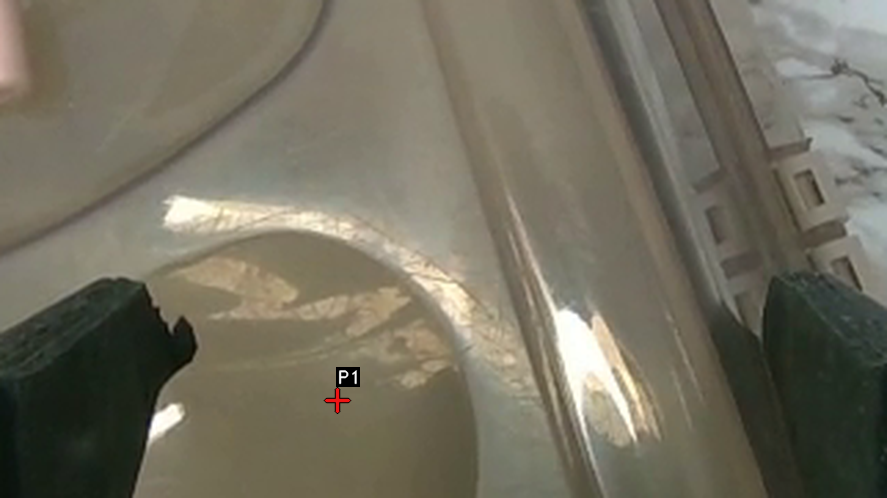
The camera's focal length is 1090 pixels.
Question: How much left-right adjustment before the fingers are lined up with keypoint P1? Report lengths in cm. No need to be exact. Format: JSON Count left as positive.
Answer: {"left_cm": 2}

